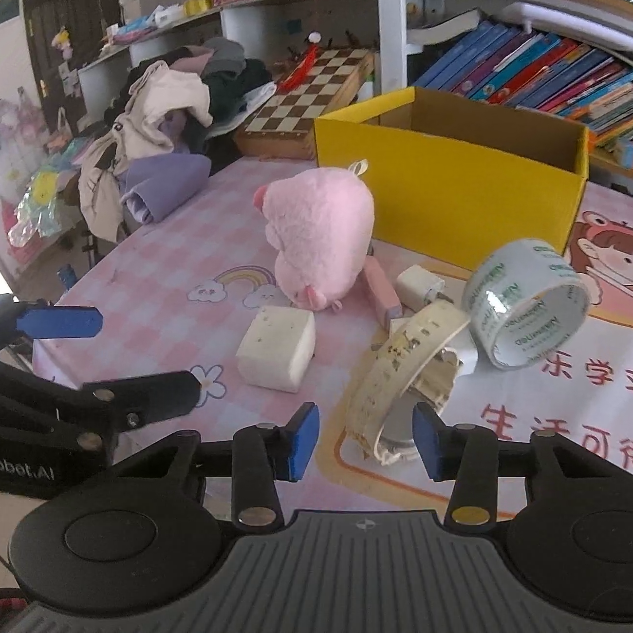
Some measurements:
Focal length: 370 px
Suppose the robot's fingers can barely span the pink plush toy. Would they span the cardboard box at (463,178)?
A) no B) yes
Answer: A) no
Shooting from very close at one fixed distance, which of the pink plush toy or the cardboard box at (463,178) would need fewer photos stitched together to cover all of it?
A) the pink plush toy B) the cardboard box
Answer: A) the pink plush toy
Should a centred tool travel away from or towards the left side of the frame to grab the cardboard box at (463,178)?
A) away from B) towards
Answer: A) away from
